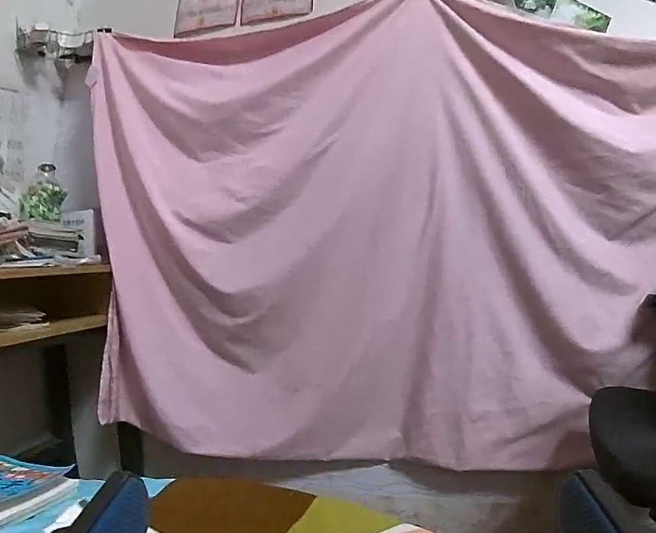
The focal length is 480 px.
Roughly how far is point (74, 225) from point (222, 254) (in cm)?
44.6

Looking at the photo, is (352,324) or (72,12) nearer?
(352,324)

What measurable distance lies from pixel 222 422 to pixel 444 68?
0.997 metres

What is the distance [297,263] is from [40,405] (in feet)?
3.120

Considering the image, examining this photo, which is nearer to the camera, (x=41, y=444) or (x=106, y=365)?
(x=106, y=365)

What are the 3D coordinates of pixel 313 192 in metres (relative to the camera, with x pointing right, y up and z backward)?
(-0.034, 0.169, -1.081)

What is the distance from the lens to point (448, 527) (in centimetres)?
103.1

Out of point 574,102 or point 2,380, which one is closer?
point 574,102

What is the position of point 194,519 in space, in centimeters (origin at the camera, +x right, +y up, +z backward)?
(-11.4, -20.6, -34.7)

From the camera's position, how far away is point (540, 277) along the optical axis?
3.168 feet

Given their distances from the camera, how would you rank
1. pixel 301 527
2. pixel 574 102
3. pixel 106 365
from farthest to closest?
1. pixel 106 365
2. pixel 574 102
3. pixel 301 527

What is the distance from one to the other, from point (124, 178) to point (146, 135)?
125mm

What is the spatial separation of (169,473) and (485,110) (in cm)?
124.7

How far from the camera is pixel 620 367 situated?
0.891 meters

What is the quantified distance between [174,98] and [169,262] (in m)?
0.421

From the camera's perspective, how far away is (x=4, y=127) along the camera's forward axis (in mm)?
1108

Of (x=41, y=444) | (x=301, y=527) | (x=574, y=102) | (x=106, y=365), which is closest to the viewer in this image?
(x=301, y=527)

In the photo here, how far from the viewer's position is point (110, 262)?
109.1 centimetres

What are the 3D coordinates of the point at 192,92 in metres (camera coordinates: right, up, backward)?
(-0.340, 0.447, -1.126)

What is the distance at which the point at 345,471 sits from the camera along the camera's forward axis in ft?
3.580

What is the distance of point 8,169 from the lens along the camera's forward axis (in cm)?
114.4

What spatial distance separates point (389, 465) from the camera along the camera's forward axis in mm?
1066

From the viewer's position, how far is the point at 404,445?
1.051 m
